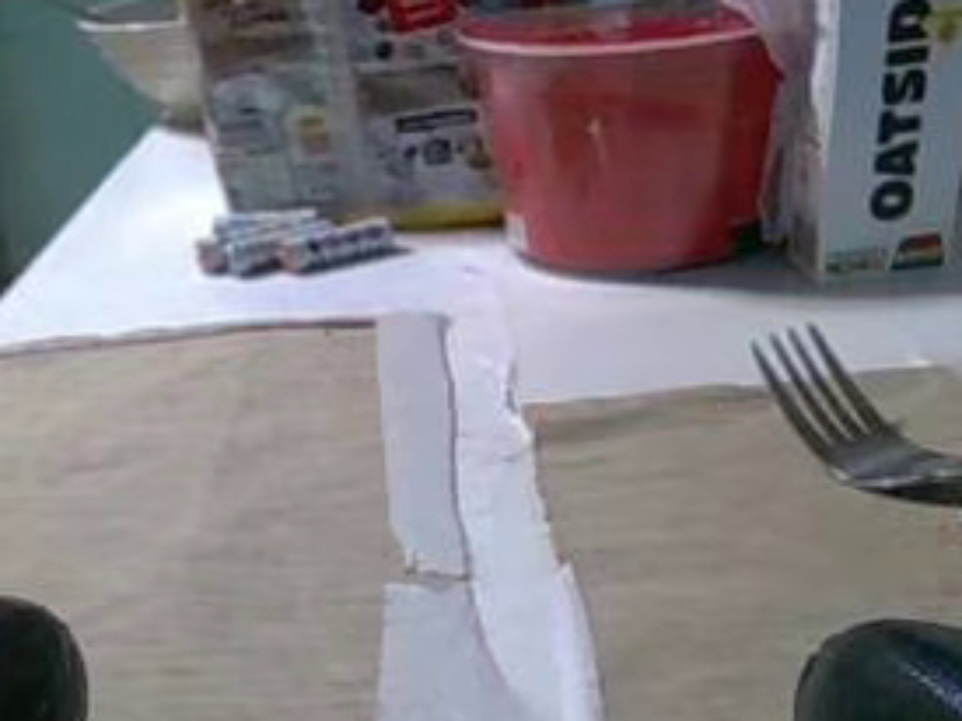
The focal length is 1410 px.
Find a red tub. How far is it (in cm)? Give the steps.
Pixel: (627, 113)
Edges: (491, 138), (767, 138)
Apparent span = 767 - 491 = 276 px
Real span ≈ 9.7 cm
Distance = focal length * real span / apparent span = 1410 * 9.7 / 276 = 49.6 cm
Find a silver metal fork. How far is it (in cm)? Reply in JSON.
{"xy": [855, 442], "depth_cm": 36.4}
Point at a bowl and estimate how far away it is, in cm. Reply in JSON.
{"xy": [138, 33], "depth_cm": 77.6}
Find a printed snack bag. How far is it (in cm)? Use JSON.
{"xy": [327, 5], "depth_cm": 56.4}
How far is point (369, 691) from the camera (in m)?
0.291
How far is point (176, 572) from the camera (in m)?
0.348
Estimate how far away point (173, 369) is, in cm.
47.5
